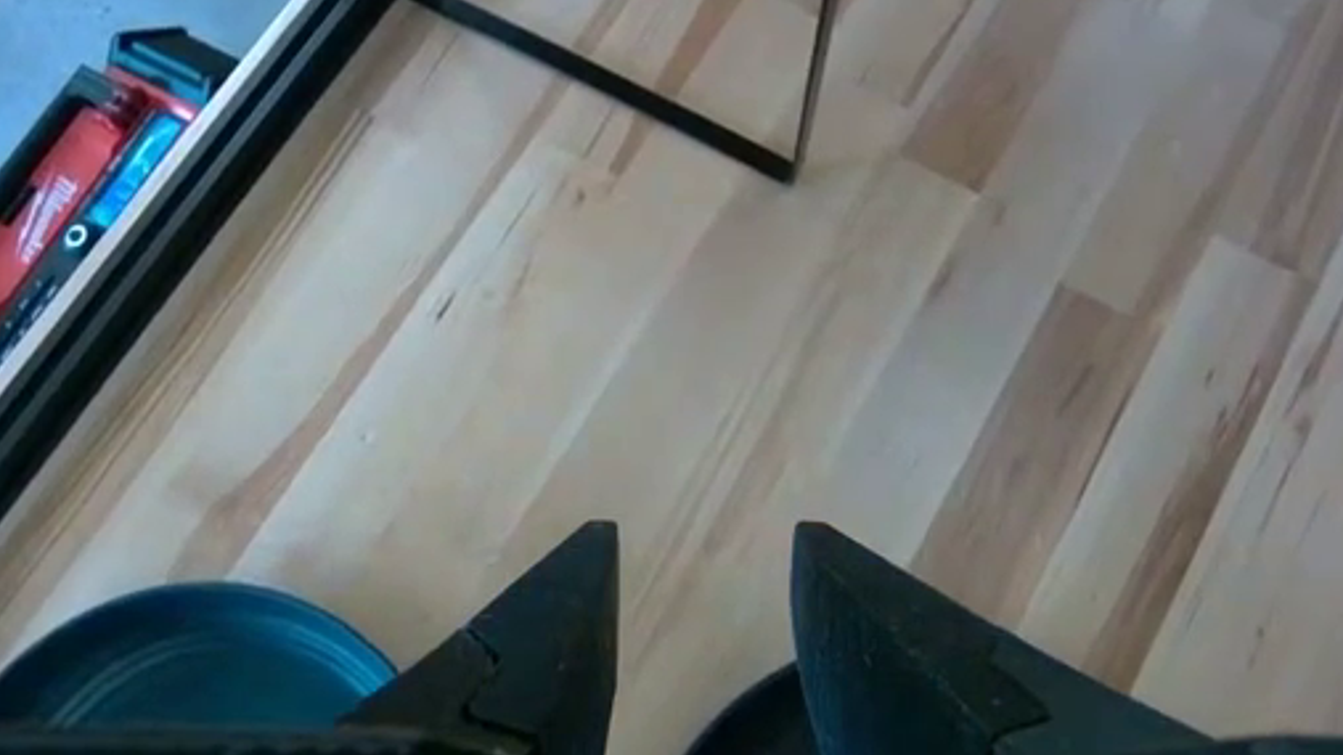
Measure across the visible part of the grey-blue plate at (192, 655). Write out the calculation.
Physical size ~ 13.1 cm
Opposite edges: (19, 655), (382, 655)
Apparent size = 382 - 19 = 363 px
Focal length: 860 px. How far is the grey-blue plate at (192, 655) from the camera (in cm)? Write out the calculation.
Depth = focal length * physical size / apparent size = 860 * 13.1 / 363 = 31.0 cm
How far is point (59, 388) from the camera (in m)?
0.346
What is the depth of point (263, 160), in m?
0.379
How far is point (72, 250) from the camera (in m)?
0.899
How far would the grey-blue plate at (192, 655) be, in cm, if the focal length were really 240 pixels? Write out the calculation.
Depth = focal length * physical size / apparent size = 240 * 13.1 / 363 = 8.7 cm
